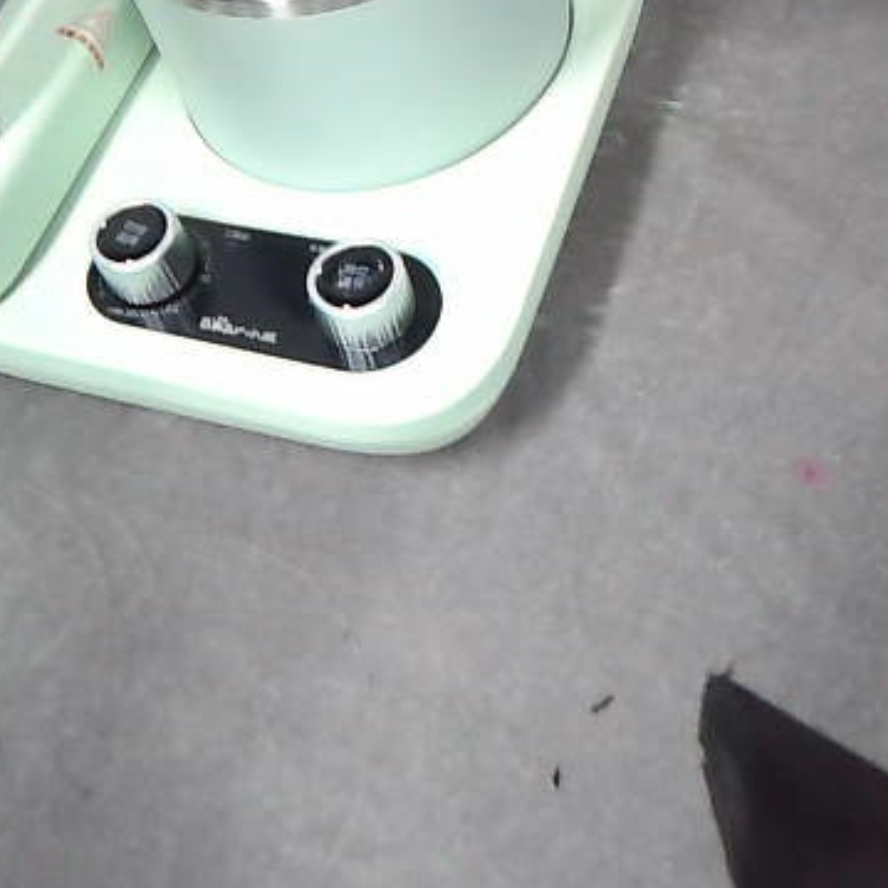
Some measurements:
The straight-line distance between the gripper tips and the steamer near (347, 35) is 275 millimeters.
